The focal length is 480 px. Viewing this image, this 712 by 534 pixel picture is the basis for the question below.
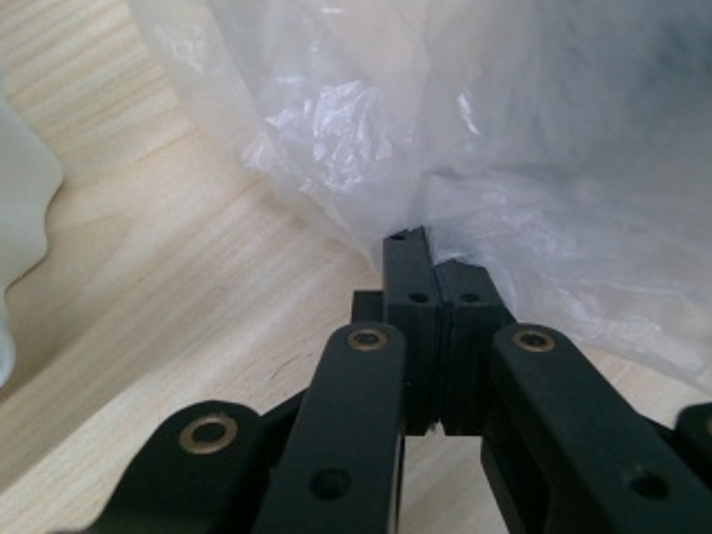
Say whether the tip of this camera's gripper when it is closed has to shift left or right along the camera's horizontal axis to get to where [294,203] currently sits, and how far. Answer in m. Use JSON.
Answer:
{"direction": "left", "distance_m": 0.033}

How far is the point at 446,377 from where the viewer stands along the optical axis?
8.4 centimetres

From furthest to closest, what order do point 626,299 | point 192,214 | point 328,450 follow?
point 192,214 → point 626,299 → point 328,450

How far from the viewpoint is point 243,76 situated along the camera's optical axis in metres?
0.13

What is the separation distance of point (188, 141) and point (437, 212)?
0.08m

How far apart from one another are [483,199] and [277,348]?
0.211 feet

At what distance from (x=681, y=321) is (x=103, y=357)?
142 millimetres

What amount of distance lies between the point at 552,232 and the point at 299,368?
0.07 metres

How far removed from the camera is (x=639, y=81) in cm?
14.1

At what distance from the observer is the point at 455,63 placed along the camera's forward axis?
13.3 cm

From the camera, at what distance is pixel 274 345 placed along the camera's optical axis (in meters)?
0.12

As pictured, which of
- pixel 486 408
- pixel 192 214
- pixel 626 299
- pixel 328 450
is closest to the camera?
pixel 328 450

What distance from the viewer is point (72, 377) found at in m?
0.12

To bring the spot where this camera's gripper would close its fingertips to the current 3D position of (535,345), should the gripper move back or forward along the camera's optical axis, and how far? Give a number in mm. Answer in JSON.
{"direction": "back", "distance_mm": 40}

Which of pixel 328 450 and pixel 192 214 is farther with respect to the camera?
pixel 192 214

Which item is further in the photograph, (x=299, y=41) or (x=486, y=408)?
(x=299, y=41)

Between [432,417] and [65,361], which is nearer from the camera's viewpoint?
[432,417]

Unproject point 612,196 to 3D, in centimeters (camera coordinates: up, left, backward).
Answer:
(1.9, -7.1, -12.7)

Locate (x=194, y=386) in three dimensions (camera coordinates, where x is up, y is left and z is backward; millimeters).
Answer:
(-29, 39, -121)

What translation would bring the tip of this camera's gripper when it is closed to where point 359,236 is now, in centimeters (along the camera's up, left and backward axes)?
(1.3, 1.7, -0.2)

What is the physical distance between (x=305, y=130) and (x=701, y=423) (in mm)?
102

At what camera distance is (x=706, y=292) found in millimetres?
114

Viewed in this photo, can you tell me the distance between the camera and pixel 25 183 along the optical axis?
0.12 m

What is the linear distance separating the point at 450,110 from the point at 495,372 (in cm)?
8.2

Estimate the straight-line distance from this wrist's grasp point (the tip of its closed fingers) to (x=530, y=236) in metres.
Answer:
0.03

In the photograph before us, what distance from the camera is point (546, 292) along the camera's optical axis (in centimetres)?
11.1

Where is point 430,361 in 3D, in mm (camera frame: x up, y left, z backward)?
(-16, -13, -82)
